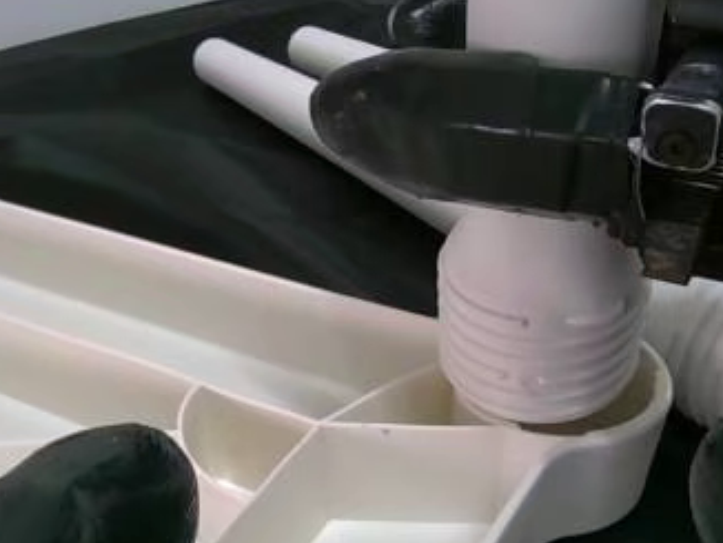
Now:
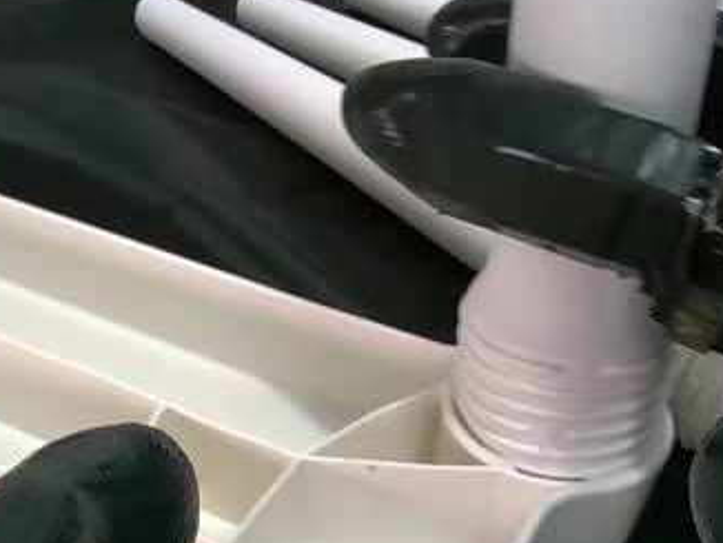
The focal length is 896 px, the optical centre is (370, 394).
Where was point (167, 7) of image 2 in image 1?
[222, 52]
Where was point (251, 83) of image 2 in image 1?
[298, 114]
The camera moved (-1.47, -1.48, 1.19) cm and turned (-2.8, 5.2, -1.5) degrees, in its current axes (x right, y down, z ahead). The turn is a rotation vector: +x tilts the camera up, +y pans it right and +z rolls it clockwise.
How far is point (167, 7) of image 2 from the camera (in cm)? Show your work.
Same point in image 1: (222, 52)
Lens distortion: small
Without the rotation = (222, 52) rotated by (2.8, -5.2, 1.5) degrees = (143, -11)
Shift in x = 143 − 167 = -24 px
Pixels from centre = 143 − 370 = -227 px
Depth = (focal length × move right − pixels from centre × move ahead) / shift = (896 × (-1.47) − (-227) × 1.19) / (-24) = (-1317.12 − (-270.13)) / (-24) = -1046.99 / (-24) = 43.6 cm
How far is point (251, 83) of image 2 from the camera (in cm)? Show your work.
Same point in image 1: (298, 114)
Lens distortion: small
Without the rotation = (298, 114) rotated by (2.8, -5.2, 1.5) degrees = (222, 59)
Shift in x = 222 − 251 = -29 px
Pixels from centre = 222 − 370 = -148 px
Depth = (focal length × move right − pixels from centre × move ahead) / shift = (896 × (-1.47) − (-148) × 1.19) / (-29) = (-1317.12 − (-176.12)) / (-29) = -1141 / (-29) = 39.3 cm
